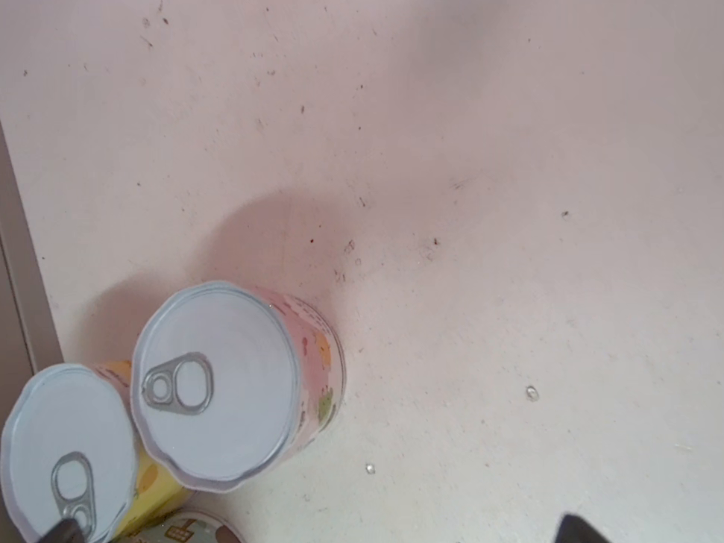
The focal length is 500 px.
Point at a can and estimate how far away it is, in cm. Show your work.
Location: (238, 362)
Opposite edges: (181, 291), (281, 460)
Size in pixels = sqrt((281 - 181)^2 + (460 - 291)^2) = 196 px
Real size ≈ 7.4 cm
Distance = focal length * real size / size in pixels = 500 * 7.4 / 196 = 18.9 cm
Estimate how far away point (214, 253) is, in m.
0.275
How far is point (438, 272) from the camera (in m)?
0.232
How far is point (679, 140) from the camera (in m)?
0.205
